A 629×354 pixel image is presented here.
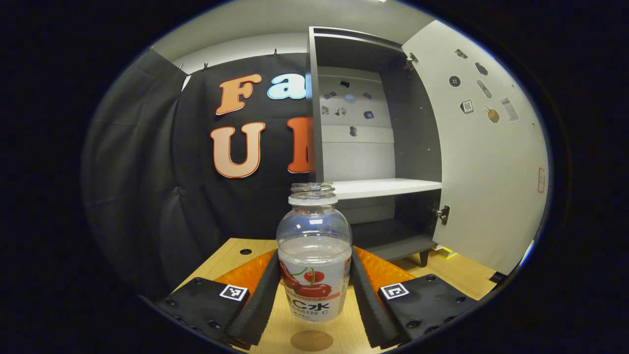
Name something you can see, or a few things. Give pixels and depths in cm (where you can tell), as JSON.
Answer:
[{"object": "bottle", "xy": [314, 255], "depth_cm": 9.8}, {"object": "wooden table", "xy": [442, 273]}, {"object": "round brown coaster", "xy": [311, 340]}, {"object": "cabinet", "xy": [366, 147], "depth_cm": 59.4}]

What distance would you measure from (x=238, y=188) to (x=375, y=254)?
2.303 feet

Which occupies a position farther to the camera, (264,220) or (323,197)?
(264,220)

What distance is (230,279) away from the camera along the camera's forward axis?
79mm

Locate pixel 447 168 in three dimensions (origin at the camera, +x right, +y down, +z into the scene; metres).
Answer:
(0.371, -0.030, 0.314)

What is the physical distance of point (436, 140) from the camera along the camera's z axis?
0.362 metres

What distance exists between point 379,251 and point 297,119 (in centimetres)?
70.7

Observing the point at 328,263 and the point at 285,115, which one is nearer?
the point at 328,263

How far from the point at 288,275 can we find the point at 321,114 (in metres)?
0.629

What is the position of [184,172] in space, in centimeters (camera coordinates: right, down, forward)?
(-73.4, -4.0, 67.9)

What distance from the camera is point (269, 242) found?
28.26 inches

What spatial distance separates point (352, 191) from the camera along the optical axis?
0.314 m

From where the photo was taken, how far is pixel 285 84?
76.6 cm

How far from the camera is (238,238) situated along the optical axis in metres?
0.769

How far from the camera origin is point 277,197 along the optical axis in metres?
0.756

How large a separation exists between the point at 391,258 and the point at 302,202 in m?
0.349

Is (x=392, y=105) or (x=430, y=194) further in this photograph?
(x=392, y=105)

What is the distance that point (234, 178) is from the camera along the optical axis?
0.744m
